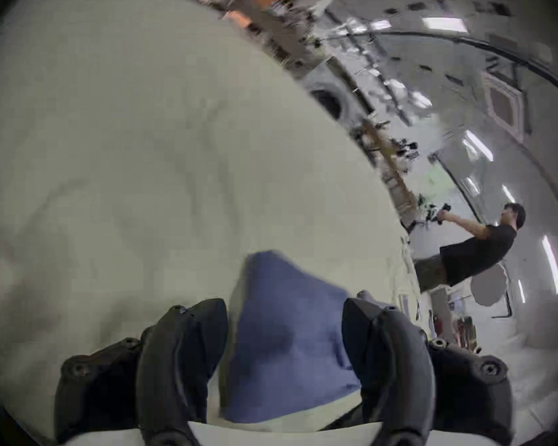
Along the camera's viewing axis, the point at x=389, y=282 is 49 cm out.
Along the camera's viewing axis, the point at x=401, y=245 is 89 cm out.
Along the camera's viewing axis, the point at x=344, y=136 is 89 cm out.
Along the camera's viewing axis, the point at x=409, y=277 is 77 cm out.
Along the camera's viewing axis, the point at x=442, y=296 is 256 cm out.
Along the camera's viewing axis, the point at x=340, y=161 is 55 cm out.
